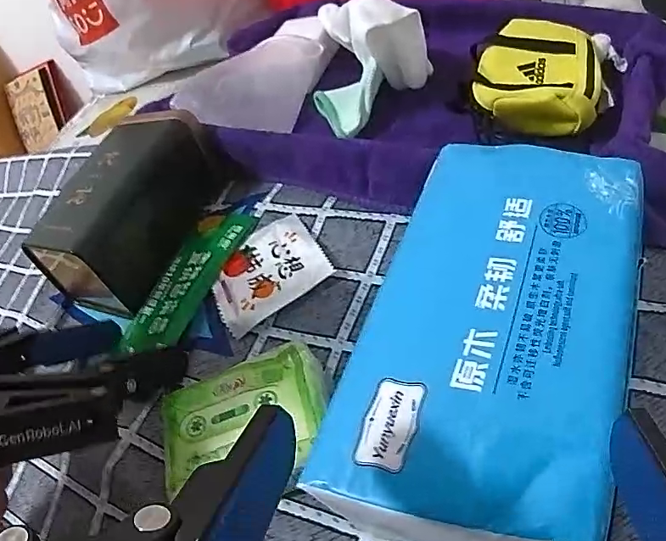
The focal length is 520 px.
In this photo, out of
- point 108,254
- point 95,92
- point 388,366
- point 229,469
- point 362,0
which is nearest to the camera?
point 229,469

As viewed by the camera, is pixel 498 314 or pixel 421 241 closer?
pixel 498 314

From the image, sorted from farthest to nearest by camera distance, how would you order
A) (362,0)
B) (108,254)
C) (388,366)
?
(362,0), (108,254), (388,366)

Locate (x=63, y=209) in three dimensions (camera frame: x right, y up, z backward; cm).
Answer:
(-17.0, 3.7, -29.2)

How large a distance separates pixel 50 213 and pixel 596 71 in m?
0.349

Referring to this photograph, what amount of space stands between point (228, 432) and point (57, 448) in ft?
0.229

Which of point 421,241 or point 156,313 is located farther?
point 156,313

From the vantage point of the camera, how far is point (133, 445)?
236 mm

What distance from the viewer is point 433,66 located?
0.367 meters

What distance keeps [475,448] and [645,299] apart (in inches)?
4.80

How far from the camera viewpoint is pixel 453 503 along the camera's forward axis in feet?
0.407

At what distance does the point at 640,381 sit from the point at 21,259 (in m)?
0.457

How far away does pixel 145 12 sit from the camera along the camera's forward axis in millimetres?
449

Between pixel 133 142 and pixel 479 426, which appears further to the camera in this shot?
pixel 133 142

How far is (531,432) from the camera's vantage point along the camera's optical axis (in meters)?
0.127

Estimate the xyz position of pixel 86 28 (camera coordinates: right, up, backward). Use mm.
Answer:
(-277, 250, -471)

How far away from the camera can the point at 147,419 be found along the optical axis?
0.245 m

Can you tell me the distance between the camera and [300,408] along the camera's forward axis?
0.641 feet

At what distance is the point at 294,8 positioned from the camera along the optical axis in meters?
0.464

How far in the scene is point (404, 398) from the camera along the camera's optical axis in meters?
0.147

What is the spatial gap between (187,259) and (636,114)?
269mm

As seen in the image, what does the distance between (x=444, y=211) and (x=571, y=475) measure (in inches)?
4.26

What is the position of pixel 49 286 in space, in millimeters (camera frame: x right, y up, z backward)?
(-214, -10, -349)
